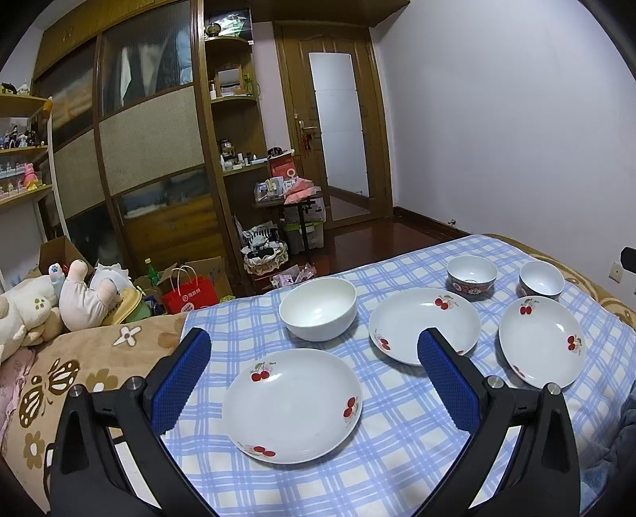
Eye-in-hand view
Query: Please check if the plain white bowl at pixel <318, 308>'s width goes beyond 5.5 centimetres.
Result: Yes
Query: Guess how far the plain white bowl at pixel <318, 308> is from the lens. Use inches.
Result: I'd say 18.2 inches.
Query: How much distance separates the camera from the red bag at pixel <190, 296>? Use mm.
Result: About 956 millimetres from the camera.
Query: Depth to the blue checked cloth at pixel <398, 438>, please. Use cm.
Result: Around 22.1 centimetres.
